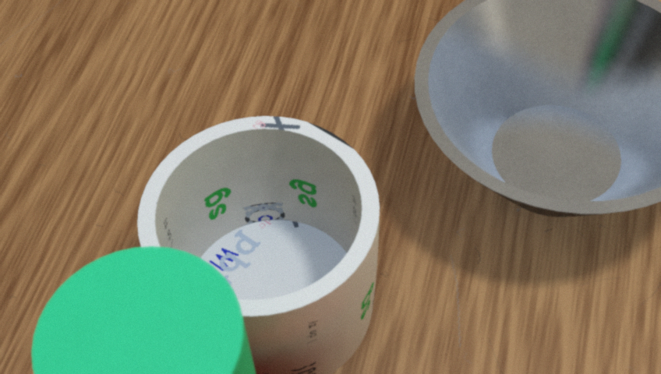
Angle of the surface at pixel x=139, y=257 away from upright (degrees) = 90°
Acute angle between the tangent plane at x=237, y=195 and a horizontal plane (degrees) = 87°
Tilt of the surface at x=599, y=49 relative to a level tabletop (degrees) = 57°
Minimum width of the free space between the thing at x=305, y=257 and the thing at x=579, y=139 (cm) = 2.1 cm
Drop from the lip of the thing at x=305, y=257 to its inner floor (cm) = 3.8 cm
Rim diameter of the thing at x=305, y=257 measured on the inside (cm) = 4.8 cm
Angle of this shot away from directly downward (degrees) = 36°
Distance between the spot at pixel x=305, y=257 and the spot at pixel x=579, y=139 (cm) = 8.7 cm
